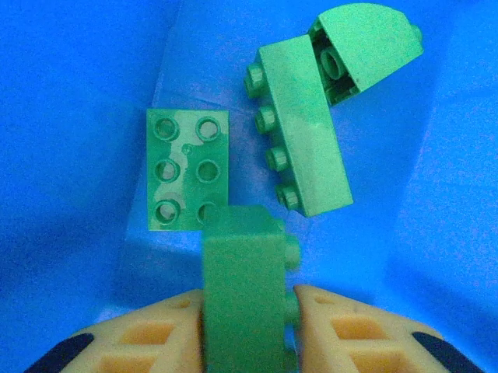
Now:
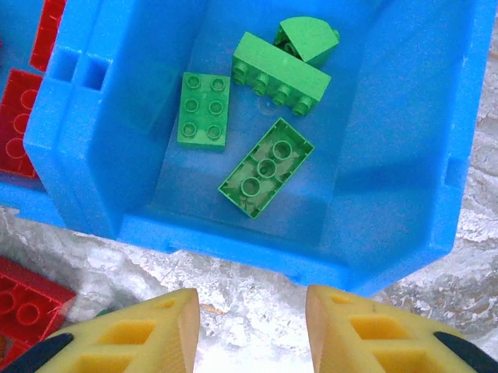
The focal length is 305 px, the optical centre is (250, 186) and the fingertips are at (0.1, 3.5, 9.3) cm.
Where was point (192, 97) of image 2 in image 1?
[166, 157]
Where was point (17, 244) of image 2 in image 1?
out of view
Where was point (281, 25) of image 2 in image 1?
[320, 20]
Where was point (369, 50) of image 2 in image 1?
[453, 58]
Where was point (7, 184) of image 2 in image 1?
out of view
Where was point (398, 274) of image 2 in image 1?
out of view
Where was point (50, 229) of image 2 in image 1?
out of view
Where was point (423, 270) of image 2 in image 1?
out of view
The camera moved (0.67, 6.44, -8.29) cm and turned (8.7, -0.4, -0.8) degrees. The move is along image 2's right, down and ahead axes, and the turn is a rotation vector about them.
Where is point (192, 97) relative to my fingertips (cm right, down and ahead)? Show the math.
Same point in image 1: (166, 157)
Lens distortion: small
With the camera's turn undone = (166, 157) rotated by (-8.7, 0.4, 0.8) degrees = (169, 202)
Disparity in y = 202 - 97 = 105 px
Pixels from centre = 202 - 186 = 16 px
Depth = (focal length × move down - pixels from centre × move ahead) / disparity = (305 × 6.44 - 16 × (-8.29)) / 105 = (1964.2 - (-132.64)) / 105 = 2096.84 / 105 = 20.0 cm
Right of the camera = (x - centre x) × depth / focal length = (192 - 250) × 20.0 / 305 = -3.8 cm
Down from the camera = (y - centre y) × depth / focal length = (97 - 186) × 20.0 / 305 = -5.8 cm
From the fingertips = (right, down, depth) - fingertips = (-3.8, -5.8, 20.0) - (0.1, 3.5, 9.3) = (-3.9, -9.3, 10.7) cm
If I closed now, would that point be between the fingertips? no
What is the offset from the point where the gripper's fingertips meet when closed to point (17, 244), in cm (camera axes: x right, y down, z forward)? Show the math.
Same point in image 1: out of view, so can't triangulate
Depth ≈ 20.6 cm
Right of the camera ≈ -15.9 cm
Down from the camera ≈ 3.9 cm
From the fingertips = (right, down, depth) - fingertips = (-15.9, 3.9, 20.6) - (0.1, 3.5, 9.3) = (-16.0, 0.4, 11.3) cm
If I closed now, would that point be between the fingertips? no
